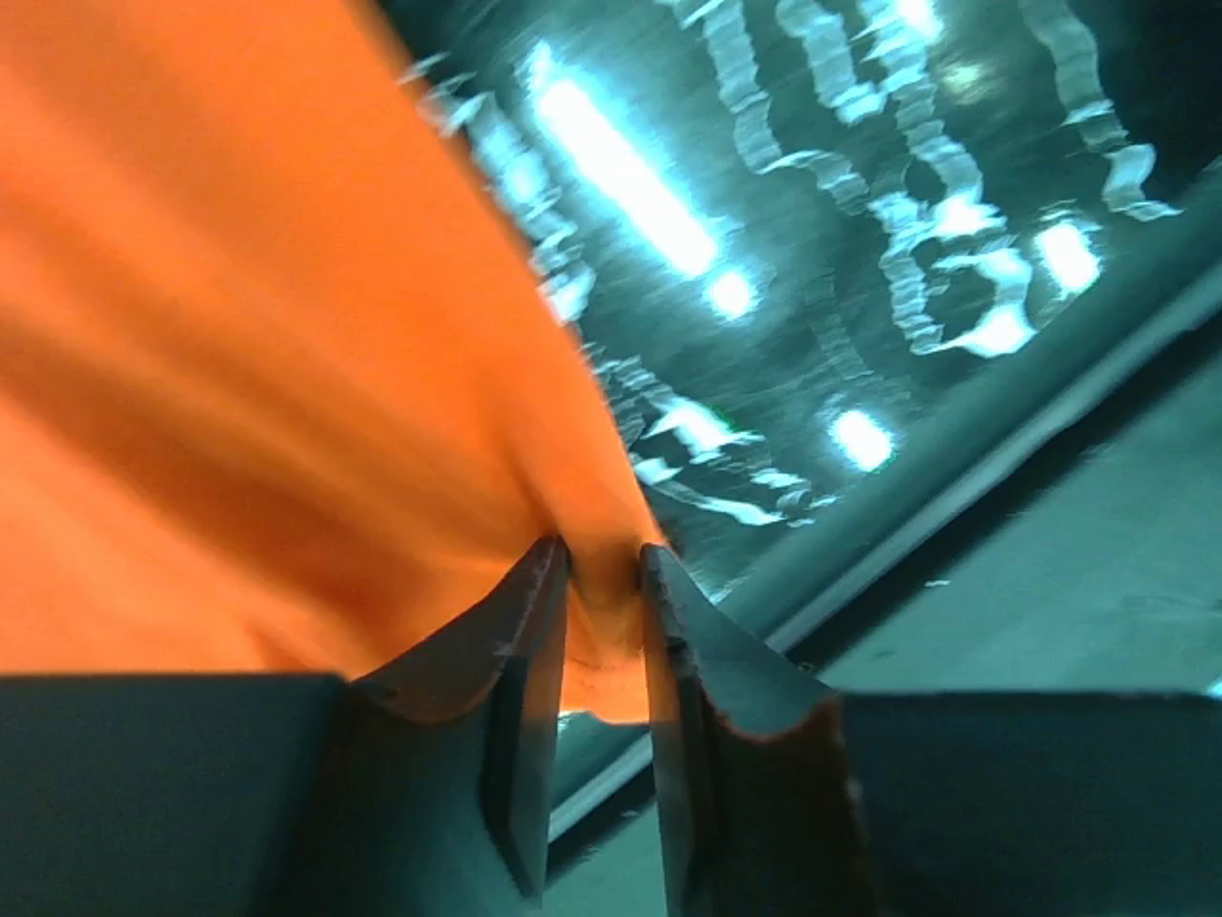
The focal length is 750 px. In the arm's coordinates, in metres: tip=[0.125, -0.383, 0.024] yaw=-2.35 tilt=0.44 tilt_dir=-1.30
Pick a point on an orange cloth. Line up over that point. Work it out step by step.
Orange cloth: at (298, 402)
Going straight down, the gripper lands at: (604, 562)
Gap right in the image ≈ -0.052 m
Gap up in the image ≈ 0.037 m
Image right, in the arm's axes = (cos(yaw), sin(yaw)) = (cos(-2.35), sin(-2.35)) = (-0.703, -0.711)
Image up, in the arm's axes = (-sin(yaw), cos(yaw)) = (0.711, -0.703)
Move = gap right × image right + gap up × image up = -0.052 × (-0.703, -0.711) + 0.037 × (0.711, -0.703) = (0.063, 0.011) m
Goal = tip + move = (0.125, -0.383) + (0.063, 0.011) = (0.188, -0.372) m
Length of the move = √(0.063² + 0.011²) = 0.064 m
Lined up before moving (within 0.02 m)? 0.064 ≥ 0.02, so no
